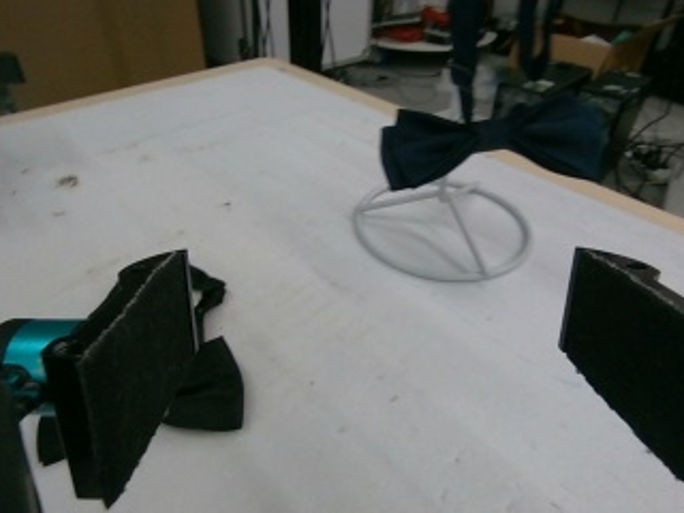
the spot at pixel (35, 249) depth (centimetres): 33.8
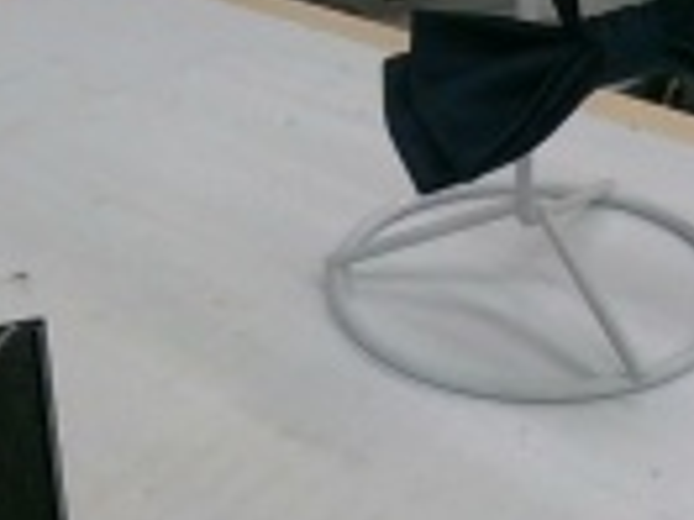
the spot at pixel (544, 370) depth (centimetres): 34.2
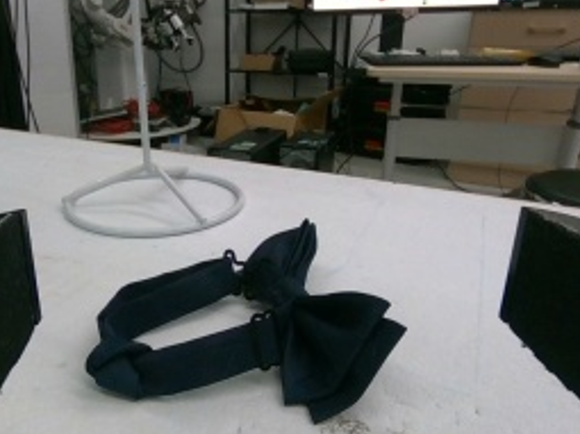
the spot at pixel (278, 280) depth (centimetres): 22.9
